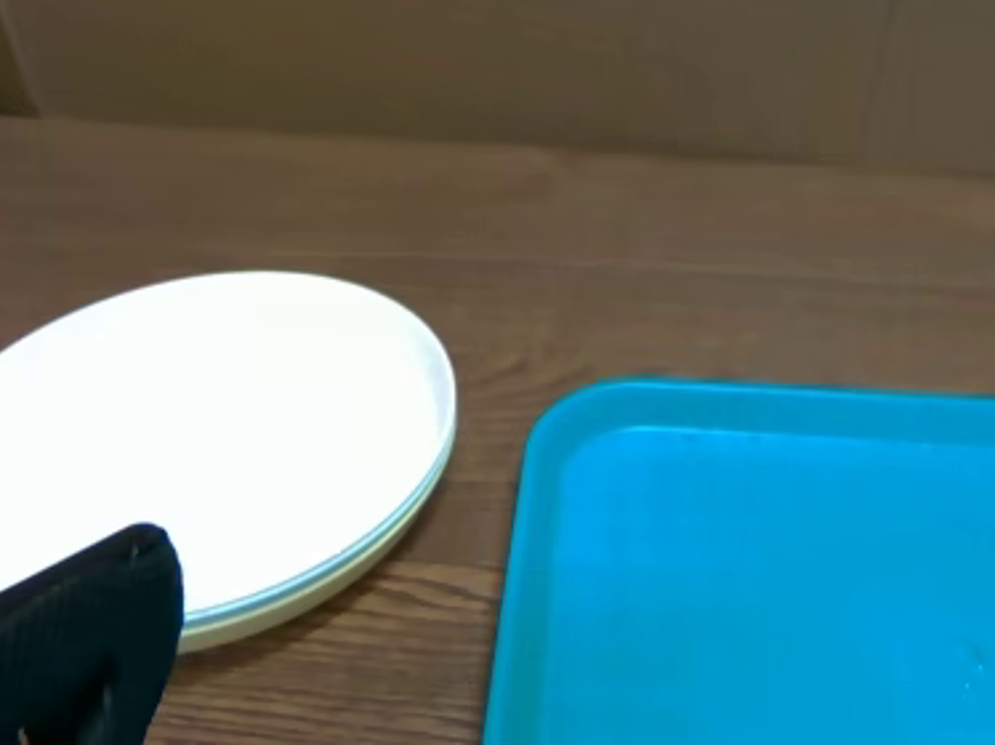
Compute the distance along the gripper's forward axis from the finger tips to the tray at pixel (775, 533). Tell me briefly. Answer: 16.9 cm forward.
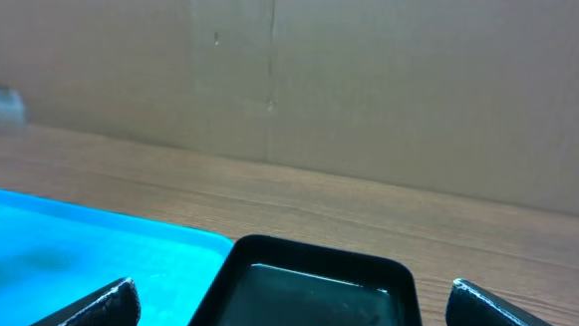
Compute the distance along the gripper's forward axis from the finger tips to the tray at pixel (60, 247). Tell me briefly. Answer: 23.3 cm forward.
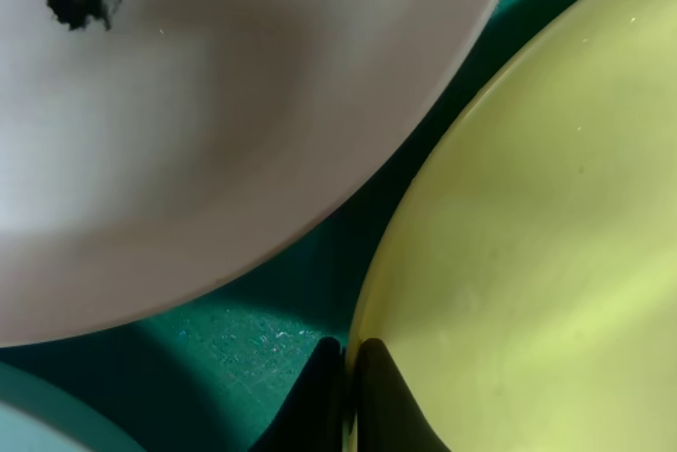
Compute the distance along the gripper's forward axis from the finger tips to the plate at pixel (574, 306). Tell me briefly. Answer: 1.5 cm forward.
